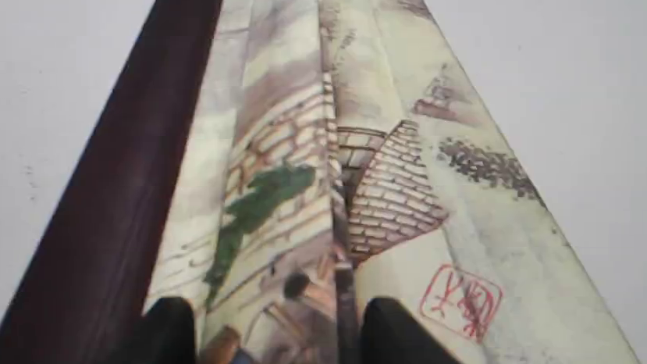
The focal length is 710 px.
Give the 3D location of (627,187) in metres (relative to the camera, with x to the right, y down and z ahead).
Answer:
(0.119, 0.002, 0.290)

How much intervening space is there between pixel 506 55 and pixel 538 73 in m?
0.015

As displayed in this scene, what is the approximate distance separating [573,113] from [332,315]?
221mm

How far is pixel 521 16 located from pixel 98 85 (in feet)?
0.589

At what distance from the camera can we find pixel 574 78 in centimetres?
30.3

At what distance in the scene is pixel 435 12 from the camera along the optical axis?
0.305 metres

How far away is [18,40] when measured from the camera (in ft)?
0.919

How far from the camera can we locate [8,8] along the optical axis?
0.284 metres

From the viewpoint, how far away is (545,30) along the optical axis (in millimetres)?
309

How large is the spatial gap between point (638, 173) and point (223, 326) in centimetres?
22.8

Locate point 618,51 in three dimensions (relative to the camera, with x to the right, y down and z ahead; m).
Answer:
(0.123, -0.055, 0.309)

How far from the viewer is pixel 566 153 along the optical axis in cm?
29.0

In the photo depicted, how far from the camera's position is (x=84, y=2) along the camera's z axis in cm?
28.8

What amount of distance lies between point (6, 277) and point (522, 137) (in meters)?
0.205

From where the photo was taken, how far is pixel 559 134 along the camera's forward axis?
0.292m

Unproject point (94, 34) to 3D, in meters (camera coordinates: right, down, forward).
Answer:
(-0.094, -0.060, 0.285)

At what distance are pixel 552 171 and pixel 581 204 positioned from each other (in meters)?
0.016

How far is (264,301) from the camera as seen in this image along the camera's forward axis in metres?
0.113
